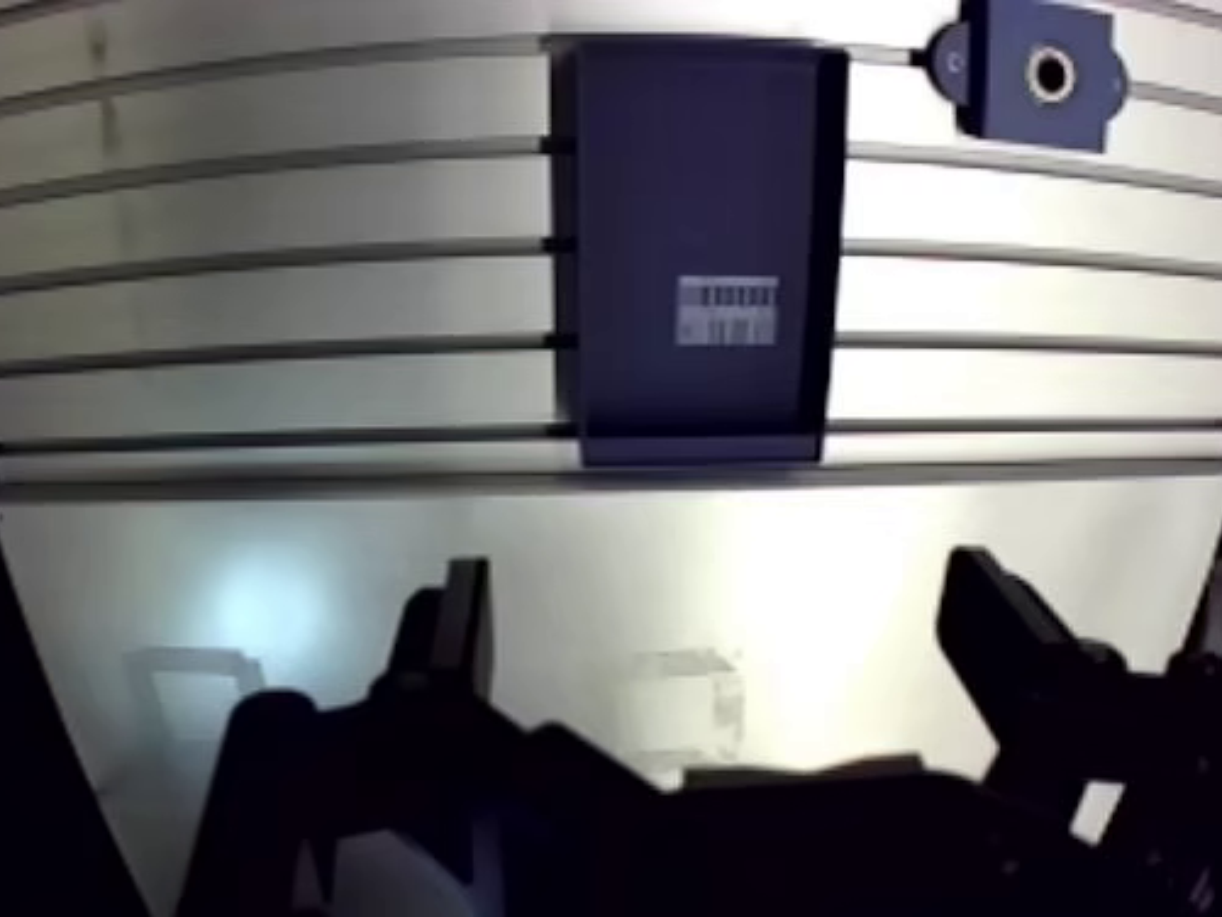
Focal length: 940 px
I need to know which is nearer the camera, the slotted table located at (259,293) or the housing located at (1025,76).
The housing, it seems.
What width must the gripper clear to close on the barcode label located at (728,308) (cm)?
Around 3.5cm, I'd say.
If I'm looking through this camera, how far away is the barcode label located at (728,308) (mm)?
Estimated at 459mm.
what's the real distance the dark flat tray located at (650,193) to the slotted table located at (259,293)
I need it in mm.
The distance is about 204mm.
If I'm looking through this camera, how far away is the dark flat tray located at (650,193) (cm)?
Roughly 43.4cm from the viewpoint.
